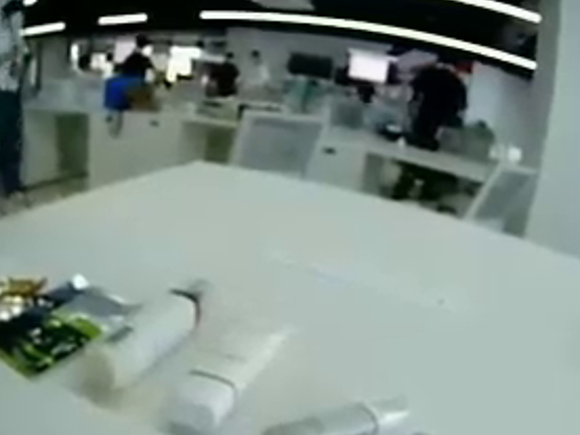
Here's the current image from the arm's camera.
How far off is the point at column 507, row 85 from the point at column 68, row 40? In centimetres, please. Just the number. 573.5
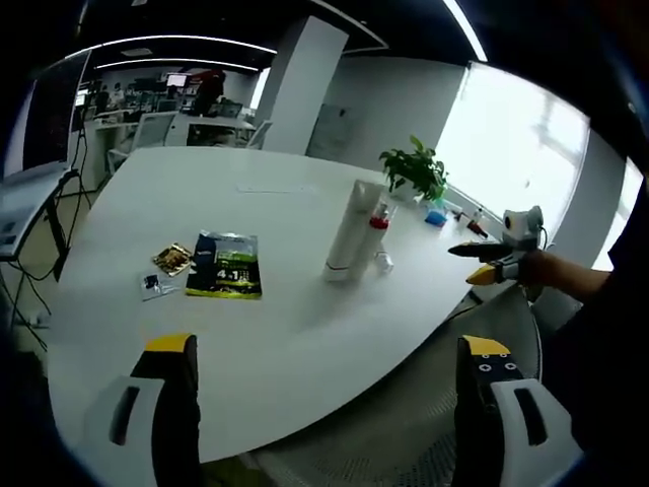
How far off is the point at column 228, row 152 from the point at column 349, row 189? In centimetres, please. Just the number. 61.4
